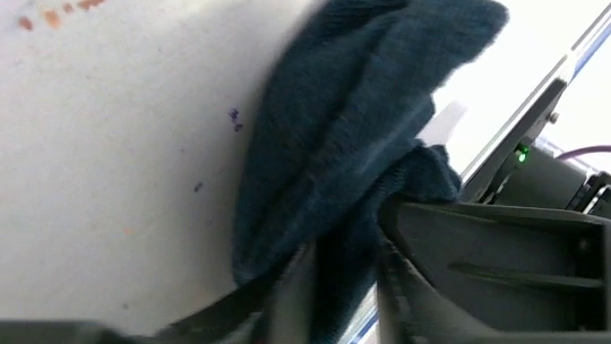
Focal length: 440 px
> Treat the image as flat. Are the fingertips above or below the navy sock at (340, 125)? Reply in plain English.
In the image, the fingertips are below the navy sock at (340, 125).
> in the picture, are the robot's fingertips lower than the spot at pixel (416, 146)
Yes.
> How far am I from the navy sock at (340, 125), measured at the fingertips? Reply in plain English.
Around 0.061 metres to the navy sock at (340, 125).
